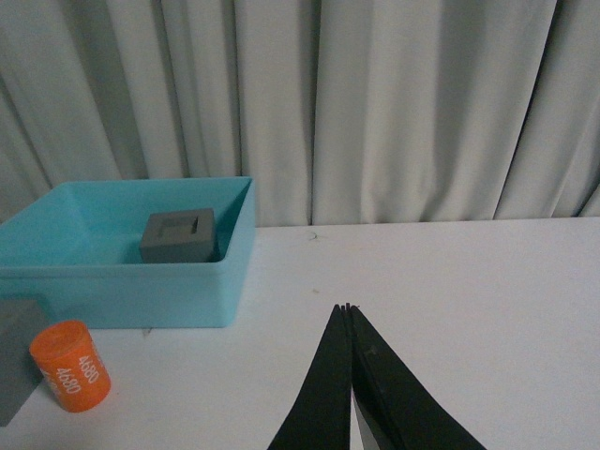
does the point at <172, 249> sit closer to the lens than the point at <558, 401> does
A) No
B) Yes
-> A) No
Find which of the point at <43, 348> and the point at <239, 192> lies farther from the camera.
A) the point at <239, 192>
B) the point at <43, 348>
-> A) the point at <239, 192>
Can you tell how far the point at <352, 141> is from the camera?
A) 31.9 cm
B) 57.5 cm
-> B) 57.5 cm
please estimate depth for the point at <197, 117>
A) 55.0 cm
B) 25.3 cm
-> A) 55.0 cm
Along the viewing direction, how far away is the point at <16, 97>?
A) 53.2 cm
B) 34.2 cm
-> A) 53.2 cm
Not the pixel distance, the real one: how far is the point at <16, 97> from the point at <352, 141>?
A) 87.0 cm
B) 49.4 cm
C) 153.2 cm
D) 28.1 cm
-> B) 49.4 cm
